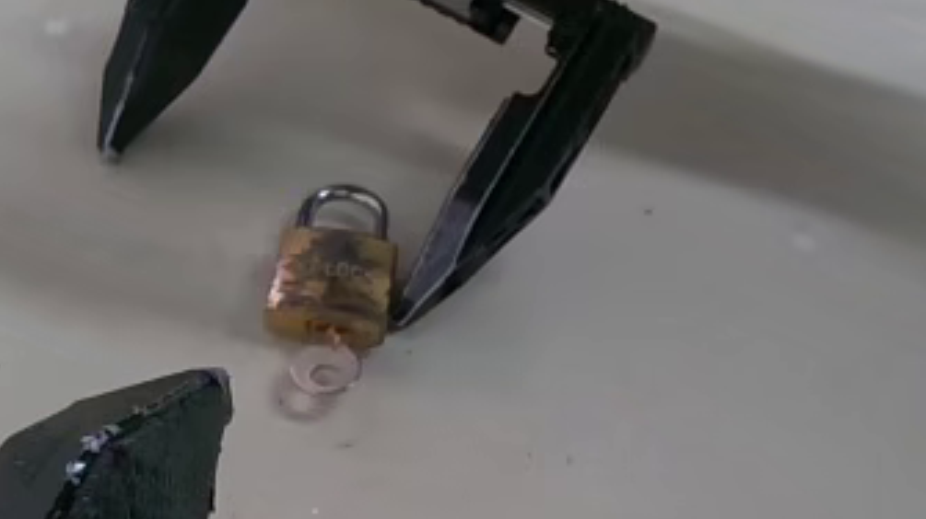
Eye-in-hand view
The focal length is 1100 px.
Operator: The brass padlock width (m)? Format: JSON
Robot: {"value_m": 0.023}
